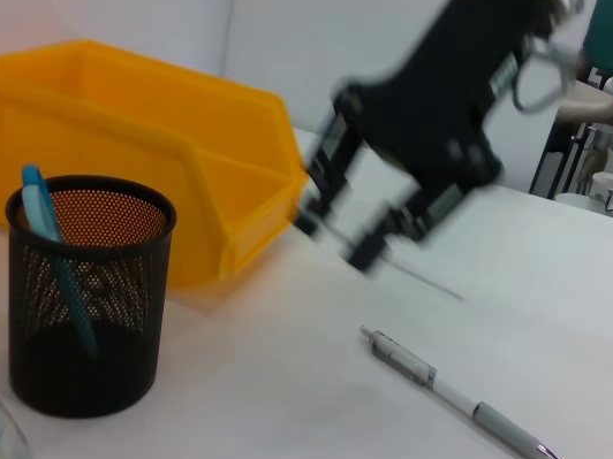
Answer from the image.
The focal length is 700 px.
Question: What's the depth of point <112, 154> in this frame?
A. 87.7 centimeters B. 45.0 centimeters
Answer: B. 45.0 centimeters

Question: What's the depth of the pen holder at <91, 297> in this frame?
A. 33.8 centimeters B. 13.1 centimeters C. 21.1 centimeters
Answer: A. 33.8 centimeters

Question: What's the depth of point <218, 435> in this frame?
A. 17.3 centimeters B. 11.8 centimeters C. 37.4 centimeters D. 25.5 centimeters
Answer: C. 37.4 centimeters

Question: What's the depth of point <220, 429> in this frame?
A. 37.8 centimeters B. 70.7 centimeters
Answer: A. 37.8 centimeters

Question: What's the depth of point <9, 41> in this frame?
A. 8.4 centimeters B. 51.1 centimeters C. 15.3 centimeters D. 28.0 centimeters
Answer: B. 51.1 centimeters

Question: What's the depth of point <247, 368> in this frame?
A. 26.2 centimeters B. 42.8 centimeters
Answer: B. 42.8 centimeters

